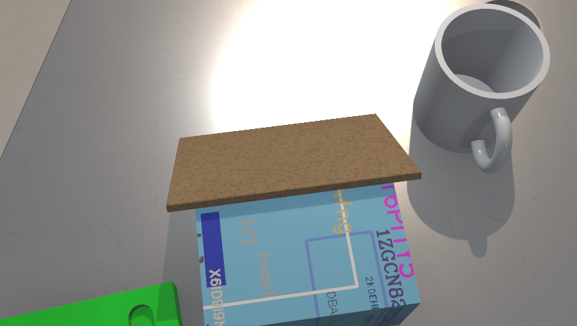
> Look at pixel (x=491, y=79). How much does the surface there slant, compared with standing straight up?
~1°
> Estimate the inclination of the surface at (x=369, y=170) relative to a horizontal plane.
~43°
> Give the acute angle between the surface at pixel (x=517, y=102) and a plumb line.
~1°
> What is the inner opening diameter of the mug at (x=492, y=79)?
~2.6 in
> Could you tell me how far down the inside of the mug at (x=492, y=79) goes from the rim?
~3.2 in
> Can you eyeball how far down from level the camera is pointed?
~66°
